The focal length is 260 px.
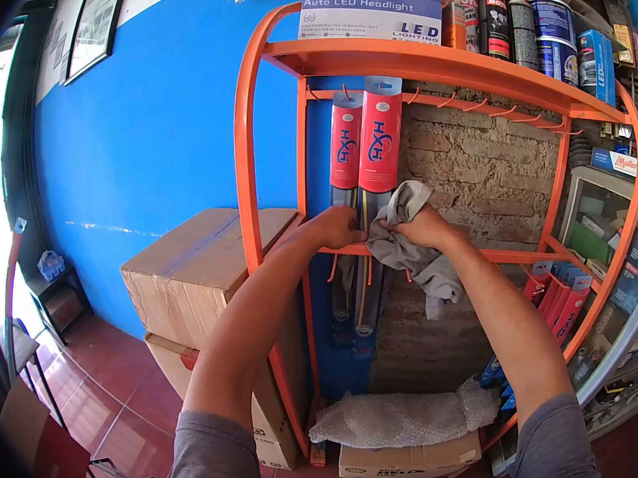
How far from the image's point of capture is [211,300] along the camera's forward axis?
37.3 cm

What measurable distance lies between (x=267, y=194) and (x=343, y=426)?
0.624 meters

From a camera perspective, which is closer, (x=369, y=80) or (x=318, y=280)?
(x=369, y=80)

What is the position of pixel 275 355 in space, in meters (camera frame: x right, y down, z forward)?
(-0.090, 0.226, 0.474)

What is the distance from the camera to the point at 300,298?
781 mm

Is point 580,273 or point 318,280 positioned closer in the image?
point 580,273

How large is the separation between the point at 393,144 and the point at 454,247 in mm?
204

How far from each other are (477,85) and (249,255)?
56.5cm

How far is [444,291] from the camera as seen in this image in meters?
0.364

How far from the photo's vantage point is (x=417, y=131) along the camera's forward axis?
55.1 cm

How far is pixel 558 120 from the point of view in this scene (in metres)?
0.416

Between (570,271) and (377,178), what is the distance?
470mm

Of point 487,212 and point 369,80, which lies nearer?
point 369,80

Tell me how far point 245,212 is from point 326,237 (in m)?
0.124

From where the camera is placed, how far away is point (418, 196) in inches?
16.14

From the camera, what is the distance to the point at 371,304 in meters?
0.593

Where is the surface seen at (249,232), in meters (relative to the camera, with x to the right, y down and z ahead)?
(-0.098, -0.008, 0.362)

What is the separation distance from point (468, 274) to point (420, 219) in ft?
0.431

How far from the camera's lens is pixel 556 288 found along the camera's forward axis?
38.5 cm

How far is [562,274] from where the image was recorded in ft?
1.236

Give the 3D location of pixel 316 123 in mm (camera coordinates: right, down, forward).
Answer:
(-11, -264, 565)
